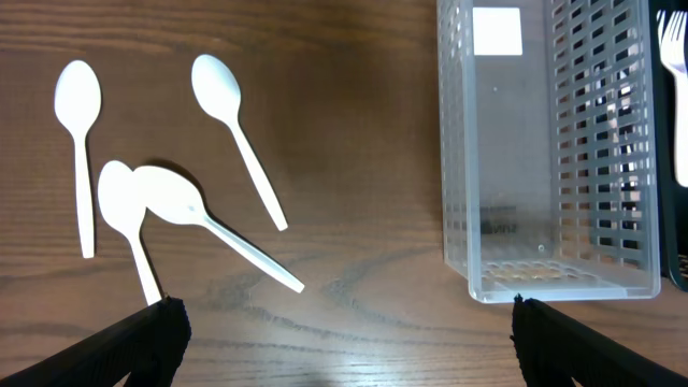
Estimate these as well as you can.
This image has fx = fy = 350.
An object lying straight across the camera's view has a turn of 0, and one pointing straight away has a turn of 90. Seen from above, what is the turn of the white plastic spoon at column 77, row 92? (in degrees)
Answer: 89
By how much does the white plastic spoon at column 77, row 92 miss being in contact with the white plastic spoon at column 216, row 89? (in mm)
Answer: 78
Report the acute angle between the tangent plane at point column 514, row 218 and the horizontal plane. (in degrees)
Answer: 1
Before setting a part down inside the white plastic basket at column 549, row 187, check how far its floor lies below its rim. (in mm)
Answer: 90
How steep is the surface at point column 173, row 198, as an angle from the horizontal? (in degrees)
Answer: 1
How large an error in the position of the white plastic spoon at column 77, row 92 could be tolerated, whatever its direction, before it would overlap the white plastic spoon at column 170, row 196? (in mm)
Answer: 35
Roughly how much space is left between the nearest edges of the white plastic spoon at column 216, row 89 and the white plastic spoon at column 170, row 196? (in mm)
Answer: 22
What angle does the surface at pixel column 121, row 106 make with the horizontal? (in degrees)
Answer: 0
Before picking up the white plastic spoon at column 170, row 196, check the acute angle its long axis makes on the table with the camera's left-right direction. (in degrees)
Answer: 42
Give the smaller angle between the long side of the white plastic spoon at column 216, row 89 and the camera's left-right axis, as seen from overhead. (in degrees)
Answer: 59
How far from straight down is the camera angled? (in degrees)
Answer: 4
